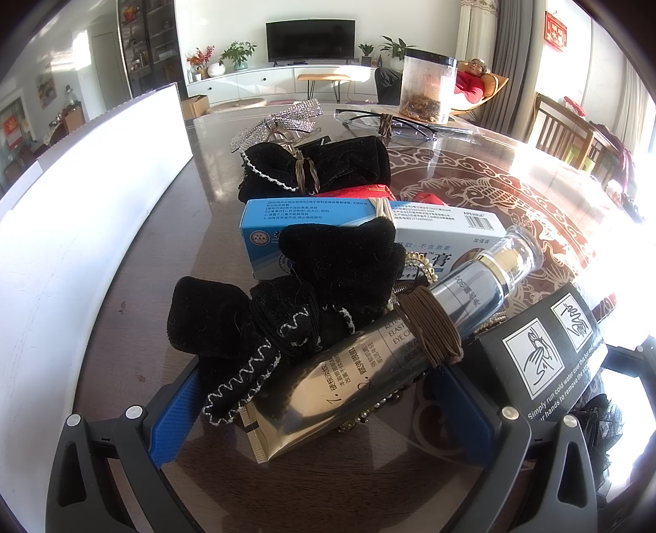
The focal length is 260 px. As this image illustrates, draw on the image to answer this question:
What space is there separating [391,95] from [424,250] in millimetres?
1819

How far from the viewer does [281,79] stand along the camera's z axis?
191.3 centimetres

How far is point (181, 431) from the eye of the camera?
2.21 inches

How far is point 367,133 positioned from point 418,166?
8.8 centimetres

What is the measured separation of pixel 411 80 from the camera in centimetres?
25.4

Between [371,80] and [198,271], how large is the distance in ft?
8.48

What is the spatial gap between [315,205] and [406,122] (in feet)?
0.82

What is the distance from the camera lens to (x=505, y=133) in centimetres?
166.0

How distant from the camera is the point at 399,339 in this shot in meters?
0.07

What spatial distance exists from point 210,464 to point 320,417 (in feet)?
0.18

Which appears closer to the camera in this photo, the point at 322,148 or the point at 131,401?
the point at 131,401

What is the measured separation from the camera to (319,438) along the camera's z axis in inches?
3.18

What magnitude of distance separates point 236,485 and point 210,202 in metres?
0.18

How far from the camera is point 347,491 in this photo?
6.6cm

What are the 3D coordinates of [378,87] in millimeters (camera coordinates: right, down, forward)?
(372, -1327, 1508)

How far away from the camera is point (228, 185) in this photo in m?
0.19

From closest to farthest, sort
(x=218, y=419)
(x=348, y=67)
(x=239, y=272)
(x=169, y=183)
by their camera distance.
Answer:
(x=218, y=419) < (x=239, y=272) < (x=169, y=183) < (x=348, y=67)

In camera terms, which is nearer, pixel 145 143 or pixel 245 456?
pixel 245 456

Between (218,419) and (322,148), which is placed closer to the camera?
(218,419)

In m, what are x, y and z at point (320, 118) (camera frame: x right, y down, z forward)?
(-0.009, -0.195, 0.293)

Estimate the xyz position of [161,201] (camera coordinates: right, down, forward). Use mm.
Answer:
(-142, -59, 180)

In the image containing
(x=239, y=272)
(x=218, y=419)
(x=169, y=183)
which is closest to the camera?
(x=218, y=419)

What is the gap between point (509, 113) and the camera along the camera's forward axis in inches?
59.04
